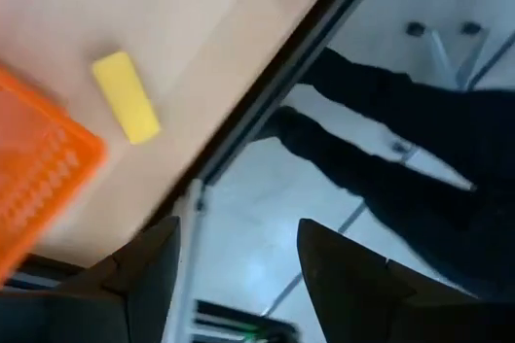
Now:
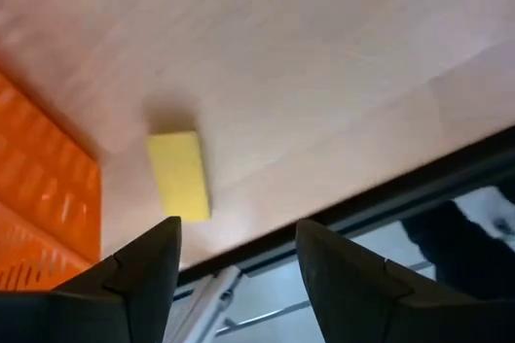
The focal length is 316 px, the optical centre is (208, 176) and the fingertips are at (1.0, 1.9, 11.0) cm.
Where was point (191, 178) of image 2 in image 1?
[136, 97]
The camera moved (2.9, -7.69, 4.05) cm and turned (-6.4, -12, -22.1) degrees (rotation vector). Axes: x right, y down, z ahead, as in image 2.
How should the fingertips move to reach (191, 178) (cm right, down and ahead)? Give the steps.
In image 1: (136, 97)
Lens distortion: small
Without the rotation = (136, 97) rotated by (6.4, 12, 22.1) degrees = (243, 51)
Shift in y = 51 - 178 = -127 px
Pixels from centre = 51 - 176 = -125 px
Depth = (focal length × move down - pixels from centre × move ahead) / shift = (316 × (-7.69) - (-125) × 4.05) / (-127) = (-2430.04 - (-506.25)) / (-127) = -1923.79 / (-127) = 15.1 cm
Right of the camera = (x - centre x) × depth / focal length = (191 - 208) × 15.1 / 316 = -0.8 cm
Down from the camera = (y - centre y) × depth / focal length = (178 - 176) × 15.1 / 316 = 0.1 cm
From the fingertips = (right, down, depth) - fingertips = (-0.8, 0.1, 15.1) - (1.0, 1.9, 11.0) = (-1.8, -1.8, 4.1) cm
If I closed now, would that point be between the fingertips? no
